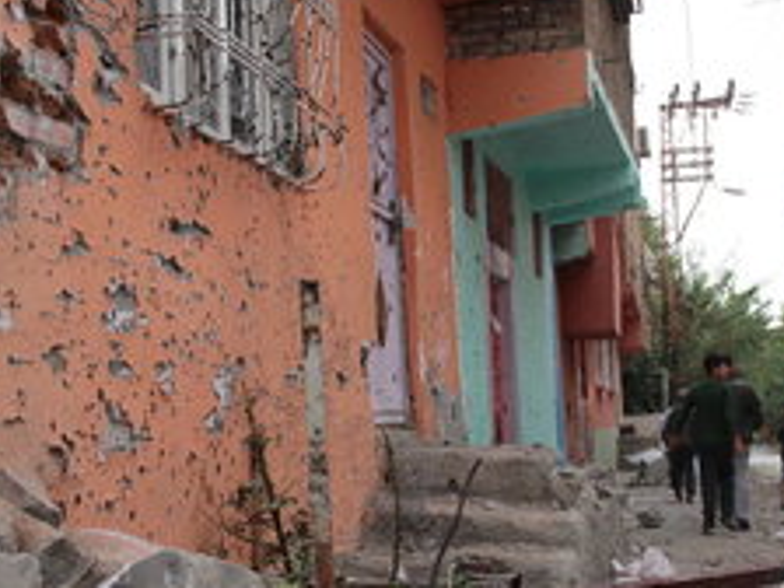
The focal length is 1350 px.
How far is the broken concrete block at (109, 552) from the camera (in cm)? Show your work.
Endpoints: (71, 530), (152, 554)
Physical span: about 19.4 cm
Span in the image = sqrt((152 - 71)^2 + (554 - 530)^2) = 84 px
Distance = focal length * physical span / span in the image = 1350 * 19.4 / 84 = 311.8 cm
